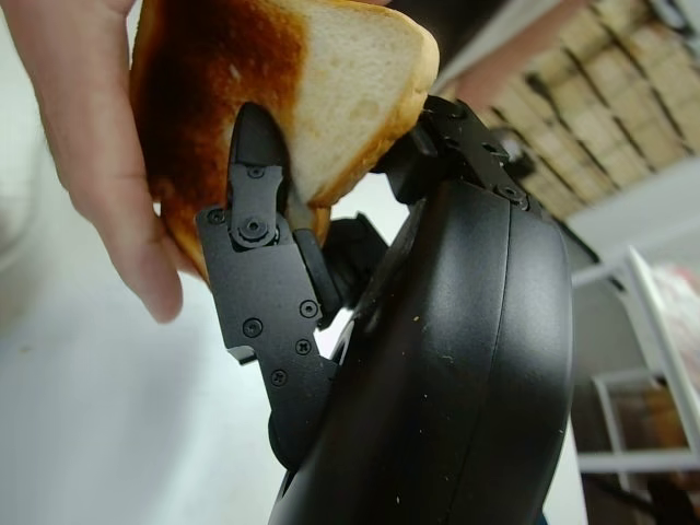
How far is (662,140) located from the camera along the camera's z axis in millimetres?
2324

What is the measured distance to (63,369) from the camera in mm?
160

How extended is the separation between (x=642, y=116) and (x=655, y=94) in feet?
0.502

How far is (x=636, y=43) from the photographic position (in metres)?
2.064

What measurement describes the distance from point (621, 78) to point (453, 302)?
311.9cm

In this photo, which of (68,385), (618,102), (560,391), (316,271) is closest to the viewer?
(560,391)

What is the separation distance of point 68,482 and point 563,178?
3.310 metres

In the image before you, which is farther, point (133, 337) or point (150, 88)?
point (133, 337)

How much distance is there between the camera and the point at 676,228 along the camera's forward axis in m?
2.612

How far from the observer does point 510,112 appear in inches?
98.91

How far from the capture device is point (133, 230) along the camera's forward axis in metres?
0.100

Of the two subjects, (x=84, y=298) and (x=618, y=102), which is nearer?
(x=84, y=298)

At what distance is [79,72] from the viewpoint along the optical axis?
8.3 cm

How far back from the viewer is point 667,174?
2429 mm

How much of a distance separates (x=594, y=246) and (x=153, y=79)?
3694mm

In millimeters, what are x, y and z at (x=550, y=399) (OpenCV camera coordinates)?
(38, 25, 58)

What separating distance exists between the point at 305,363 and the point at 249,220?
0.118 feet

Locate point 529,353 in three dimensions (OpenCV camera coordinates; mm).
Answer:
(35, 18, 60)

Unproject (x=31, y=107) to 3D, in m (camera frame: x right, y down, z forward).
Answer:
(-0.182, -0.088, 0.189)

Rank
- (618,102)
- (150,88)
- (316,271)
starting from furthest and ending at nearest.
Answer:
(618,102) > (150,88) > (316,271)

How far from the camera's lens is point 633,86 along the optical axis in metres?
2.200

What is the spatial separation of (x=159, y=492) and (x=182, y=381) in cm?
5.4

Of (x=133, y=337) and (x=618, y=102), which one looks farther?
(x=618, y=102)
